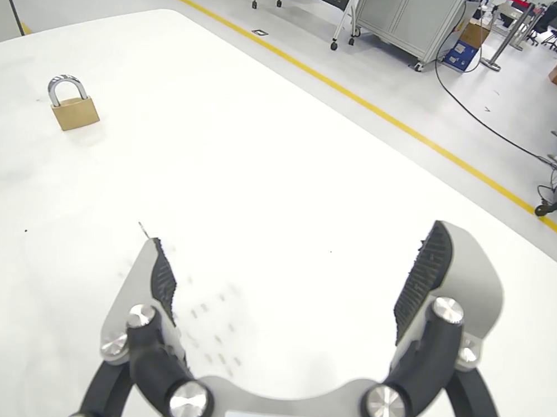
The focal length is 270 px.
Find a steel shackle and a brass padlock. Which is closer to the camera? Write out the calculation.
Steel shackle: at (57, 80), depth ≈ 28.1 cm
Brass padlock: at (74, 113), depth ≈ 31.0 cm
Comparison: 28.1 < 31.0
Answer: steel shackle
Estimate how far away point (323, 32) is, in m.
2.77
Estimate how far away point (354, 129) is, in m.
0.44
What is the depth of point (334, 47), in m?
2.54
